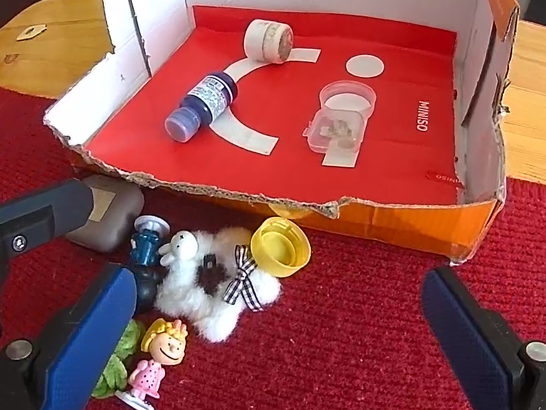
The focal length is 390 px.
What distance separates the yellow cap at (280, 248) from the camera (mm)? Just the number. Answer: 199
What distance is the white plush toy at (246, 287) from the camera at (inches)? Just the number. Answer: 7.1
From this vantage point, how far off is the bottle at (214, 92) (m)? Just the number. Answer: 0.265
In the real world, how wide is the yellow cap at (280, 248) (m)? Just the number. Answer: 0.030
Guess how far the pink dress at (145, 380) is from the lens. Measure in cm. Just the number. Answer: 15.1
